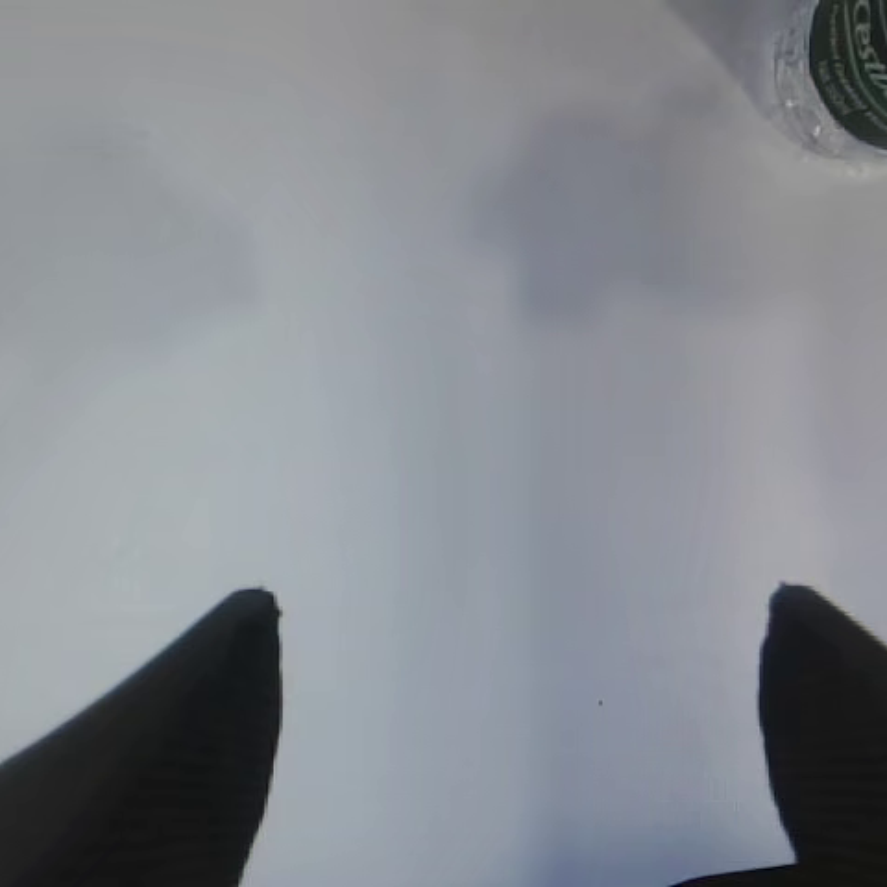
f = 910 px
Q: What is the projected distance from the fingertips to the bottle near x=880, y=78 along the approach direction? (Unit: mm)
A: Along where the gripper points, the separation between its tips and the bottle near x=880, y=78 is 146mm.
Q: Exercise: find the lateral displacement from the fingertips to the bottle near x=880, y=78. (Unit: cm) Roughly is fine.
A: To line the gripper up with the bottle near x=880, y=78, it needs to move 9cm right.
